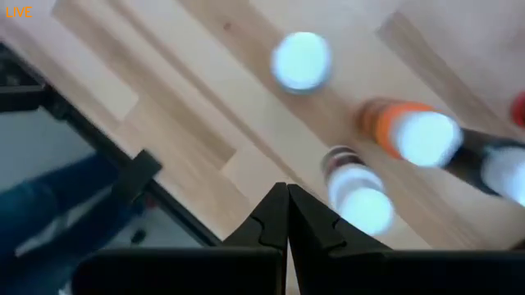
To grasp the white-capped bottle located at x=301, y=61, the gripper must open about 3 cm.
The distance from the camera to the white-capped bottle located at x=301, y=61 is 13 cm.
